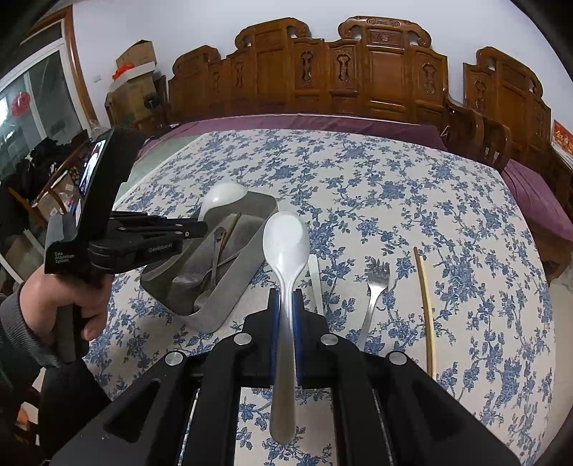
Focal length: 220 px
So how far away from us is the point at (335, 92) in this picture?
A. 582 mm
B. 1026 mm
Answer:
B
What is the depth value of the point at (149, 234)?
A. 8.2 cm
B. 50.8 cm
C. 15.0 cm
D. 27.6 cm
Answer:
C
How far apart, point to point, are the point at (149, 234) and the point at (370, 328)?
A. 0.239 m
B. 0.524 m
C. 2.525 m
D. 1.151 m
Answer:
A
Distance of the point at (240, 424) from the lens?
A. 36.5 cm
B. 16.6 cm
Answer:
B
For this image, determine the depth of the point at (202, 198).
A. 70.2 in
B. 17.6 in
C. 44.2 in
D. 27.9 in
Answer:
B
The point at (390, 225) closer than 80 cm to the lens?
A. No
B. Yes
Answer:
B
